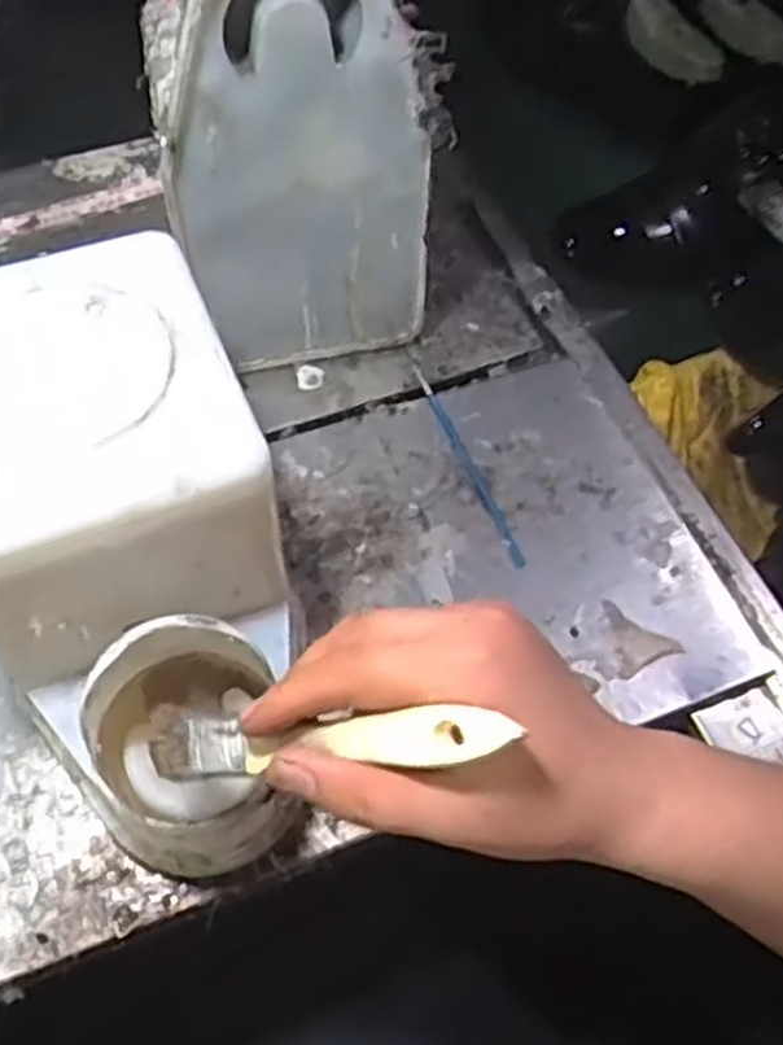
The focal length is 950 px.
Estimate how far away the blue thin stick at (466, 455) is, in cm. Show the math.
Opposite edges: (412, 360), (524, 566)
True span across the view ≈ 14.0 cm
Apparent span = √((524 - 412)² + (566 - 360)²) = 234 px
Depth = focal length × true span / apparent span = 950 × 14.0 / 234 = 56.8 cm
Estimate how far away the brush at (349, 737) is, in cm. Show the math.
Opposite edges: (148, 742), (518, 742)
True span across the view ≈ 12.7 cm
Apparent span = 518 - 148 = 370 px
Depth = focal length × true span / apparent span = 950 × 12.7 / 370 = 32.6 cm
